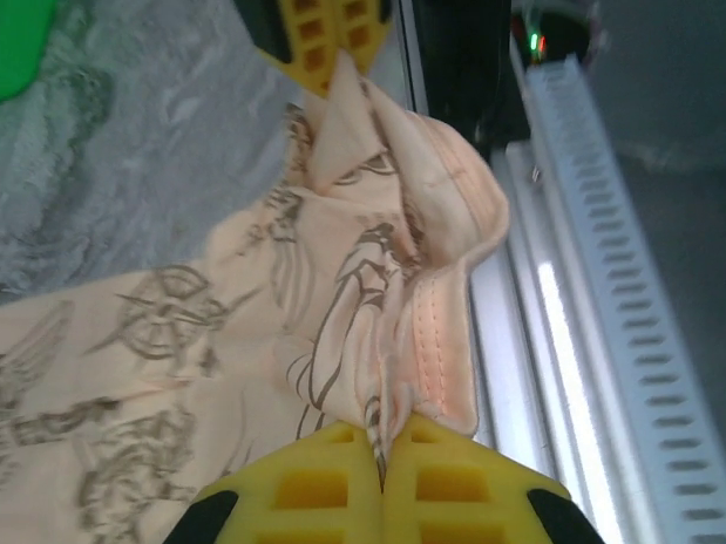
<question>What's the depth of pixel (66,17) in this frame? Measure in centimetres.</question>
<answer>53.5 cm</answer>
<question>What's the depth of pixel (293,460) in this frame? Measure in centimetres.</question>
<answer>7.3 cm</answer>
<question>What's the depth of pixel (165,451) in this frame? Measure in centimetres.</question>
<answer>28.2 cm</answer>
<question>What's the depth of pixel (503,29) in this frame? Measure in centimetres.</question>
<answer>33.0 cm</answer>
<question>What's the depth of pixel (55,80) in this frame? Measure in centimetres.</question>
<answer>48.4 cm</answer>
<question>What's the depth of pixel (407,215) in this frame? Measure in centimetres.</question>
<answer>17.0 cm</answer>
